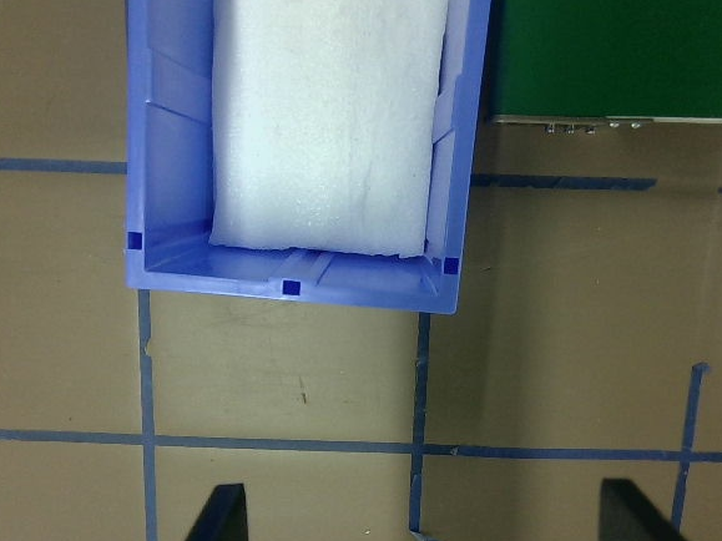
Query: Robot, how far are your fingertips from the blue bin near (172,256), in centimeters? Roughly is fine.
Result: 28
